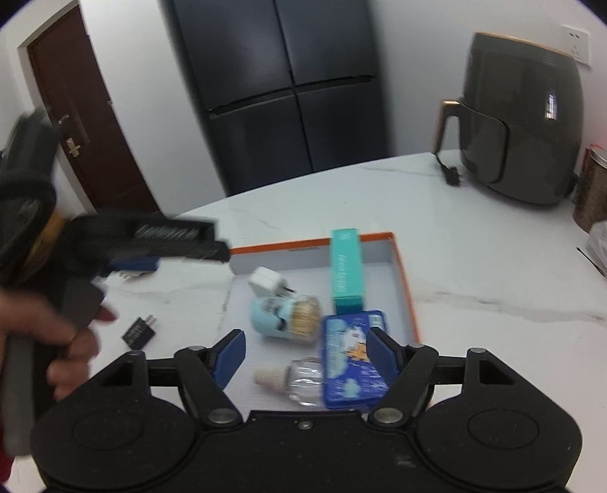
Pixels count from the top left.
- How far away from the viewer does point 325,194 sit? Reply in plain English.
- Somewhere near 527 mm.
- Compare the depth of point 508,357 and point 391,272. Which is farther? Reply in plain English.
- Point 391,272 is further away.
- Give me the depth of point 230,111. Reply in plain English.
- Approximately 1101 mm.
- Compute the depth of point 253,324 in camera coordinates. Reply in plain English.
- 306 mm, roughly.
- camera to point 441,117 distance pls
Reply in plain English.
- About 445 mm.
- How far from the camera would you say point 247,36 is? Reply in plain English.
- The depth is 884 mm.
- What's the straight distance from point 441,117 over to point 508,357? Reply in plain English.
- Looks like 438 mm.
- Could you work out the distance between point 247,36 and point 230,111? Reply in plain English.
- It's about 366 mm.
